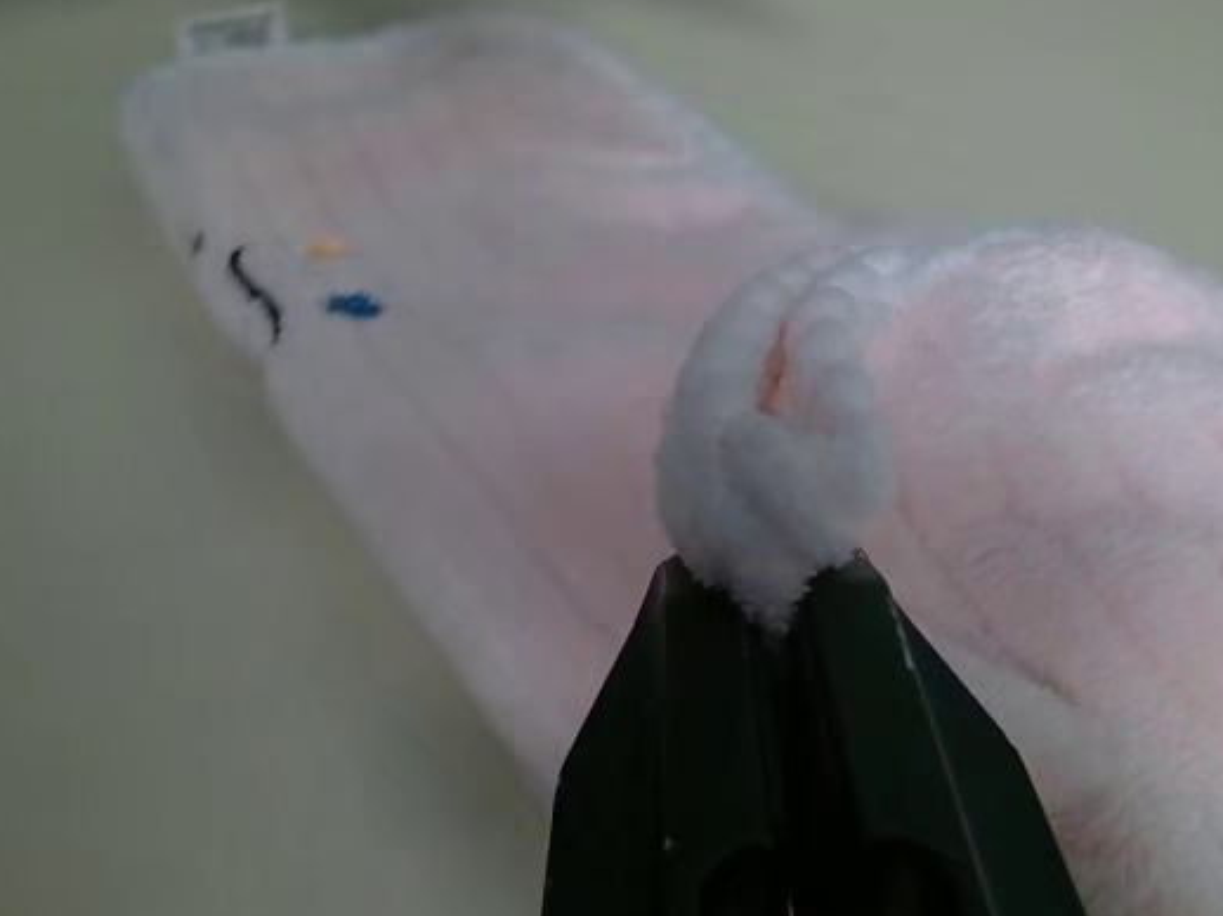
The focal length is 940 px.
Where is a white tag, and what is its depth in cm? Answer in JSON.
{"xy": [249, 27], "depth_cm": 24.3}
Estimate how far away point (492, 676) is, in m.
0.13
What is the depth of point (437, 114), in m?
0.22
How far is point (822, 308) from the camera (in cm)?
9.2
